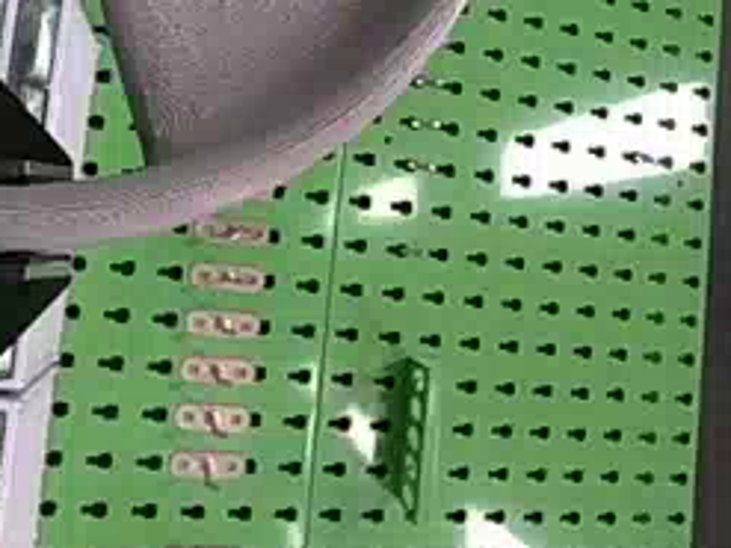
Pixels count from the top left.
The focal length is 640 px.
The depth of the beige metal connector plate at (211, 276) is 68 centimeters.
